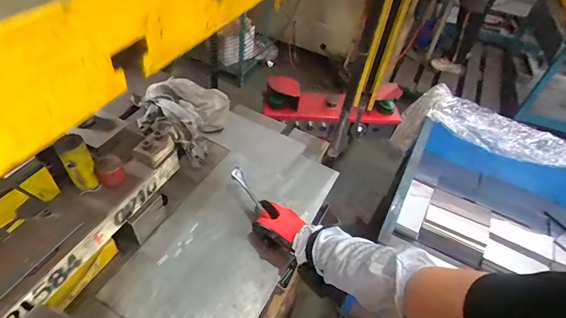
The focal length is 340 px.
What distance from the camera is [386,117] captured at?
4.728 ft

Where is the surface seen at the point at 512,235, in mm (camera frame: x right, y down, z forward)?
(1044, 348, 1562)

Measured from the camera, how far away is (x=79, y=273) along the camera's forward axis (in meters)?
0.561

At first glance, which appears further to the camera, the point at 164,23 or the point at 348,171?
the point at 348,171

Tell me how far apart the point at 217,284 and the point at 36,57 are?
20.08 inches

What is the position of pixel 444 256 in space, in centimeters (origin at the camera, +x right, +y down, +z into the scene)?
(71.9, 43.5, 152.9)

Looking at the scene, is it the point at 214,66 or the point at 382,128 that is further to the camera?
the point at 214,66

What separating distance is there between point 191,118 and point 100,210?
0.342 meters

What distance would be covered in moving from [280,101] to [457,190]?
3.297 feet

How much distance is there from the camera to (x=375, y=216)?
6.382 ft

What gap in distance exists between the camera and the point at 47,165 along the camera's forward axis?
21.78 inches

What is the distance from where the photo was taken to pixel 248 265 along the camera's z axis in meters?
0.657

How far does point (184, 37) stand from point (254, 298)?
0.464m

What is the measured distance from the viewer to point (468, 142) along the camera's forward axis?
5.562 ft

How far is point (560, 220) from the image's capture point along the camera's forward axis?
1681mm

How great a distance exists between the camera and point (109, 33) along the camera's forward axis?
265 millimetres

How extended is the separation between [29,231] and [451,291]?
58.4cm

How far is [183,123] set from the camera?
0.868 m

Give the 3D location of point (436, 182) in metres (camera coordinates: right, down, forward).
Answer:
(0.755, 0.116, 1.686)

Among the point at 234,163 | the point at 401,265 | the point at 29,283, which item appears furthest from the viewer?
the point at 234,163

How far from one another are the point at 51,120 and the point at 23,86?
3.6 cm

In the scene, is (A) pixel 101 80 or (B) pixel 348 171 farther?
(B) pixel 348 171

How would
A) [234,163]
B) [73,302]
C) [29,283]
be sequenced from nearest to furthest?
[29,283] < [73,302] < [234,163]
